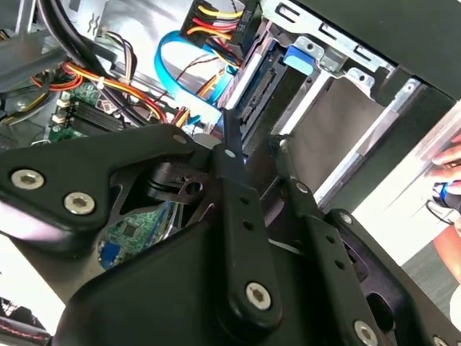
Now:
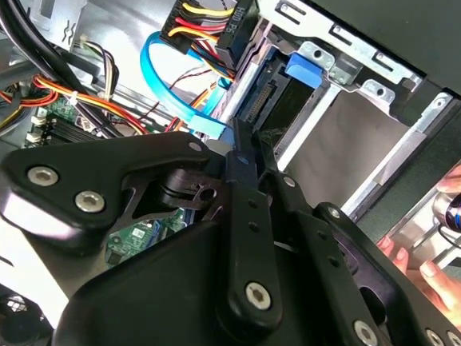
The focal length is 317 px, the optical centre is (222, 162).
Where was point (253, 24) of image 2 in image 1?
[258, 23]
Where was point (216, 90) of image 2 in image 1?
[224, 76]
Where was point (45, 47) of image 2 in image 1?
[77, 38]
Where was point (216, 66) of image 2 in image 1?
[226, 56]
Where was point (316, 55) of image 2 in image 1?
[309, 47]
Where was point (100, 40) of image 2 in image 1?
[118, 29]
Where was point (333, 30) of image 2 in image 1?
[322, 28]
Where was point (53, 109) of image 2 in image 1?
[75, 93]
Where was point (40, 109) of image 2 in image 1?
[64, 92]
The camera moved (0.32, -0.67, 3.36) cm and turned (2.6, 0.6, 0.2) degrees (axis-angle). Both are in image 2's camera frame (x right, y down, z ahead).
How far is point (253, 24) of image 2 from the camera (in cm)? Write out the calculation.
Match in image 1: (258, 23)
Lens distortion: small
Without the rotation = (258, 23) rotated by (-2.6, -0.6, -0.2) degrees = (254, 40)
Disparity in y = 40 - 24 = 16 px
Pixels from centre = 40 - 162 = -122 px
Depth = (focal length * move down - pixels from centre * move ahead) / disparity = (317 * (-0.67) - (-122) * 3.36) / 16 = (-212.39 - (-409.92)) / 16 = 197.53 / 16 = 12.3 cm
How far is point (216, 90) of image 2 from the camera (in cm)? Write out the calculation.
Match in image 1: (224, 76)
Lens distortion: small
Without the rotation = (224, 76) rotated by (-2.6, -0.6, -0.2) degrees = (220, 91)
Disparity in x = 220 - 216 = 4 px, too small to triangulate
Depth by eye ≈ 23.0 cm
